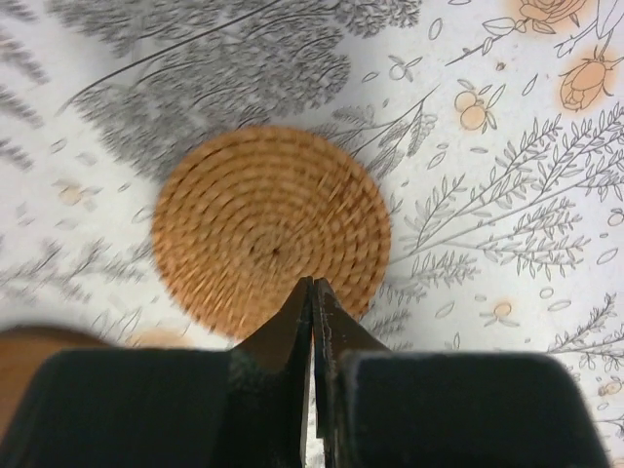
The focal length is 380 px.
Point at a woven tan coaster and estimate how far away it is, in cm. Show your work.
Location: (264, 215)
Edge pixels: (153, 248), (386, 209)
Size in the image = √((386 − 153)² + (248 − 209)²) = 236 px
Actual size ≈ 10.5 cm
Distance from the camera = focal length × actual size ÷ size in the image = 380 × 10.5 ÷ 236 = 16.9 cm
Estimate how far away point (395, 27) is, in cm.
14.3
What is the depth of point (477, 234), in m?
0.175
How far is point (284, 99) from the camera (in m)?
0.152
